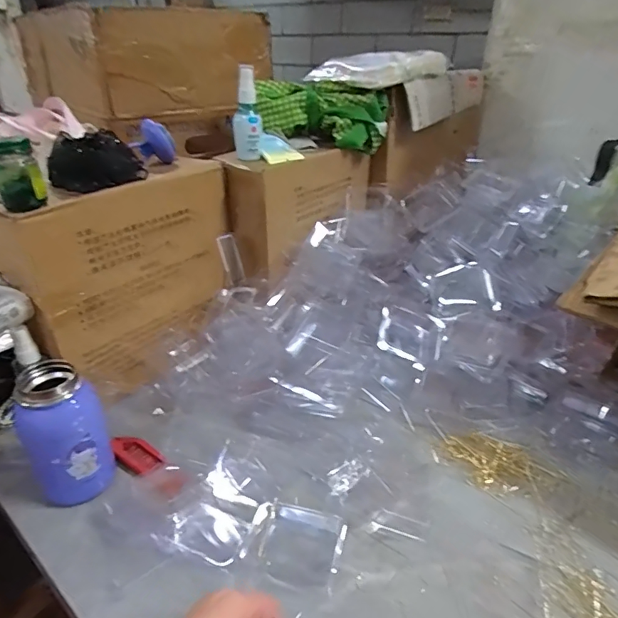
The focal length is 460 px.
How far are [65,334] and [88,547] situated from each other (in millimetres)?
232

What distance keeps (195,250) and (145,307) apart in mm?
106

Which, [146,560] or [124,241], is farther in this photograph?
[124,241]

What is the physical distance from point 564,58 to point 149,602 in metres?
1.11

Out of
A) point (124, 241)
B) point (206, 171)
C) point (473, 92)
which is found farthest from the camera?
point (473, 92)

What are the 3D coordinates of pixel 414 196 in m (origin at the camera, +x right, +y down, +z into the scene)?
(0.178, -0.190, 0.772)

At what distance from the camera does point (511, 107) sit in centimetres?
99.6

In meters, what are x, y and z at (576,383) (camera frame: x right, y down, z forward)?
(0.365, 0.101, 0.627)

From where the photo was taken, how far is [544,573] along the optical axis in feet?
1.38

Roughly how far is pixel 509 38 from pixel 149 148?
777mm

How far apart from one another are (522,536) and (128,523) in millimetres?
390

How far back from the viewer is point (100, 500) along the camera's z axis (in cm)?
48.6

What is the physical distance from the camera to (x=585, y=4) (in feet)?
2.79

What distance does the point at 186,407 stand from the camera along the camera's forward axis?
59.0 centimetres

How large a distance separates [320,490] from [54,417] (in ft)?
0.90

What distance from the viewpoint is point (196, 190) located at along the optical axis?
620 mm

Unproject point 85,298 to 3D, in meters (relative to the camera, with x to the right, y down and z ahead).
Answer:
(-0.265, -0.012, 0.545)

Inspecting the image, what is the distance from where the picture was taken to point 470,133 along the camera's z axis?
0.98 meters

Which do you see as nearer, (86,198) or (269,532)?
(269,532)

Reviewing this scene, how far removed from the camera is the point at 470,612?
0.39 meters

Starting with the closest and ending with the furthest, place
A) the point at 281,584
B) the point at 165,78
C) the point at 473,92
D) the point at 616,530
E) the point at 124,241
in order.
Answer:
the point at 281,584
the point at 616,530
the point at 124,241
the point at 165,78
the point at 473,92

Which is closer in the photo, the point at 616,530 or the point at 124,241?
the point at 616,530

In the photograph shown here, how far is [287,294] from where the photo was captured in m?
0.70
